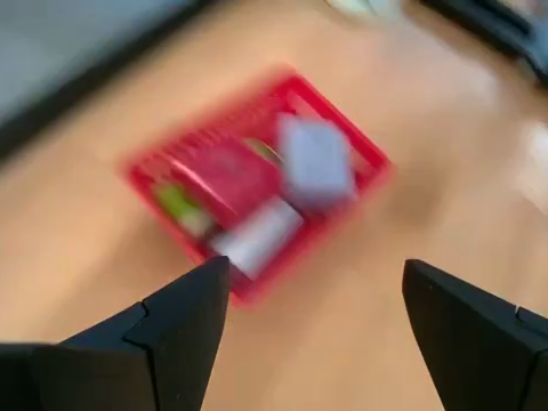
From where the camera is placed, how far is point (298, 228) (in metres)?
0.25

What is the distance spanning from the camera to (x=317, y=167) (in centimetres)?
24.8

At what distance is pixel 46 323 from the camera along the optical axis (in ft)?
0.74

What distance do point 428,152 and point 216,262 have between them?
31.2 cm

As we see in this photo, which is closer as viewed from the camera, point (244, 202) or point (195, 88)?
point (244, 202)

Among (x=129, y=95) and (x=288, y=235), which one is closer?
(x=288, y=235)

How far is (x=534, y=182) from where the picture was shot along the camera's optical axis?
1.214 ft

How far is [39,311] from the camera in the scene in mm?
229

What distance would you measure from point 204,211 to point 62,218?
11.2 cm

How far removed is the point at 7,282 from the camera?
0.23m

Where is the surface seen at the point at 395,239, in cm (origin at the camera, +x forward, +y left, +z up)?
(30.6, -10.2, -2.8)

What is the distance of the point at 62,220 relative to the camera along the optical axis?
0.26 meters

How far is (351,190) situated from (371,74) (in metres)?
0.20

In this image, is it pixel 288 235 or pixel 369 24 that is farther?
pixel 369 24

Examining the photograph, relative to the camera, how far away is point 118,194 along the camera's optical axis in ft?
0.89

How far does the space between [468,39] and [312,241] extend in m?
0.39

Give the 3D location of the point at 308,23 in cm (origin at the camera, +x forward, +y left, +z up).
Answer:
(40.1, -3.8, 19.8)
